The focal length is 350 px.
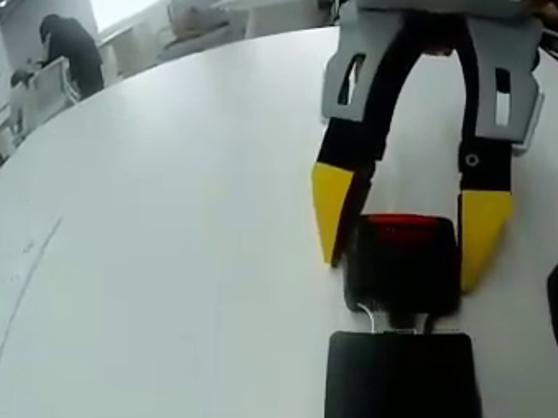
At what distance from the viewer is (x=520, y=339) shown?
0.12 m

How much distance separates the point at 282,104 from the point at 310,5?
184.6 cm

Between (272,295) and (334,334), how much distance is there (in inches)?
2.48

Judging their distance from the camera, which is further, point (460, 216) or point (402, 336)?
point (460, 216)

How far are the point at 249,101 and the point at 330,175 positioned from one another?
0.23m

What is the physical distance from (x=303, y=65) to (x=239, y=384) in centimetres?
38.4

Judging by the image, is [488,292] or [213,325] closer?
[488,292]

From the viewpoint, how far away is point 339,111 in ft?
0.55

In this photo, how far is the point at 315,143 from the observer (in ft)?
0.88

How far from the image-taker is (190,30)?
2.54m

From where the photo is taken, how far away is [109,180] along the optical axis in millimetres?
320

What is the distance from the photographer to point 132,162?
332mm

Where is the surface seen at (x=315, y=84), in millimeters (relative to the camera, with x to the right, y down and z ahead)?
(30, -133, 360)

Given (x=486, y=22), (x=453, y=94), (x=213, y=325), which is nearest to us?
(x=486, y=22)

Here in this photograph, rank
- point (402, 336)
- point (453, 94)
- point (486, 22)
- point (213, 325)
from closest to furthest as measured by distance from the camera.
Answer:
point (402, 336) < point (486, 22) < point (213, 325) < point (453, 94)

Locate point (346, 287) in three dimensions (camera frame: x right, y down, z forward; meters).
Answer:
(0.030, 0.035, 0.153)

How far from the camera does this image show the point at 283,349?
0.488 feet

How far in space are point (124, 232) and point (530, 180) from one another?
291 millimetres

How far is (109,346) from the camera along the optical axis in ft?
0.58

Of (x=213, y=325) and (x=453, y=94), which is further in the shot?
(x=453, y=94)

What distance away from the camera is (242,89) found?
39.5 cm

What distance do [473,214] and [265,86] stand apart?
0.31 m

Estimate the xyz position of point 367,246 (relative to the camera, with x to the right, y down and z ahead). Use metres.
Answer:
(0.040, 0.017, 0.153)
